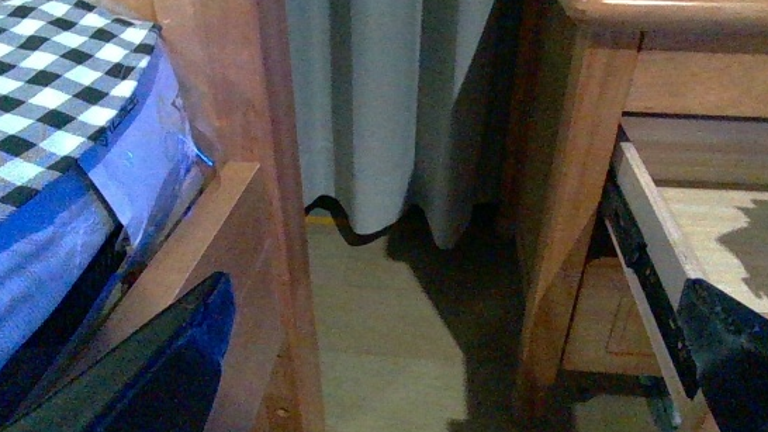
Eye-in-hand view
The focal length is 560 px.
- the black-and-white checked cover near x=40, y=103 distance (gripper tips): 8.7 in
